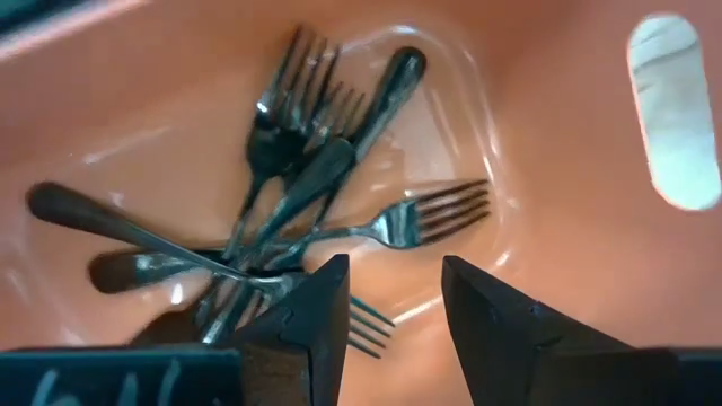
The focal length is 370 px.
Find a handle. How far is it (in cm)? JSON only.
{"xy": [63, 208], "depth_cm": 16.5}
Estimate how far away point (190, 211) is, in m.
0.176
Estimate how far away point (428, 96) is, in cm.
18.1
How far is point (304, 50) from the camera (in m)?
0.156
